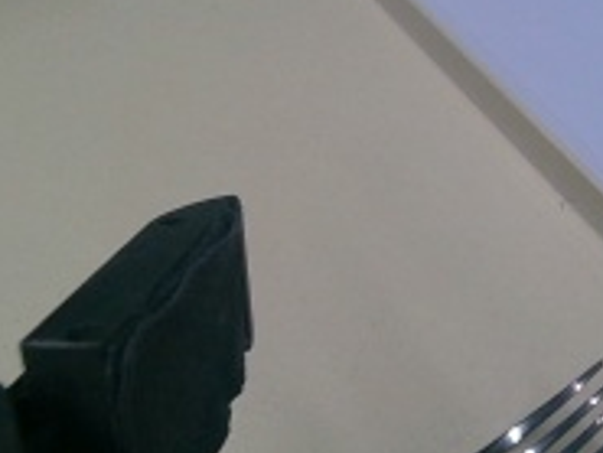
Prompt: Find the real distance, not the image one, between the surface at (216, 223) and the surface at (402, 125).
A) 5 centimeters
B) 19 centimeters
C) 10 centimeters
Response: B) 19 centimeters

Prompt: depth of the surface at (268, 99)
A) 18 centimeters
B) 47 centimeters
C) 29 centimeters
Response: C) 29 centimeters

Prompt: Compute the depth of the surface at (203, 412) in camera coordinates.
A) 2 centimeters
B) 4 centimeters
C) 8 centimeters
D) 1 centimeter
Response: C) 8 centimeters

